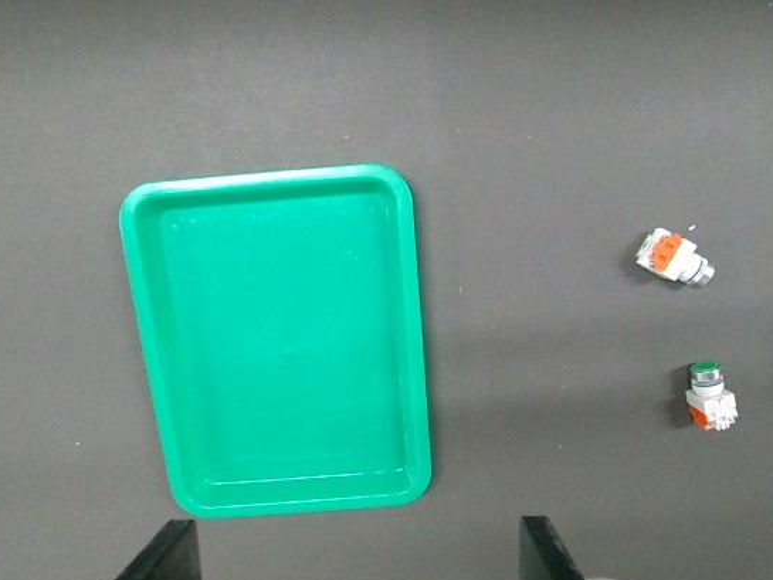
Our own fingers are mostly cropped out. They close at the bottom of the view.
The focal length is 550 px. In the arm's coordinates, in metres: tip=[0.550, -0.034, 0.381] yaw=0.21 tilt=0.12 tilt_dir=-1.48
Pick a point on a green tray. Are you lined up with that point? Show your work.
Green tray: at (275, 287)
Going straight down, the gripper lands at: (390, 330)
Error right in the image ≈ -0.109 m
Error up in the image ≈ 0.046 m
Image right, in the arm's axes = (cos(yaw), sin(yaw)) = (cos(0.21), sin(0.21)) = (0.978, 0.208)
Image up, in the arm's axes = (-sin(yaw), cos(yaw)) = (-0.208, 0.978)
Move = error right · image right + error up · image up = -0.109 · (0.978, 0.208) + 0.046 · (-0.208, 0.978) = (-0.116, 0.022) m
New position = tip + move = (0.550, -0.034) + (-0.116, 0.022) = (0.434, -0.012) m
Distance to move = √((-0.116)² + 0.022²) = 0.118 m
Lined up (within 0.02 m)? 0.118 ≥ 0.02, so no
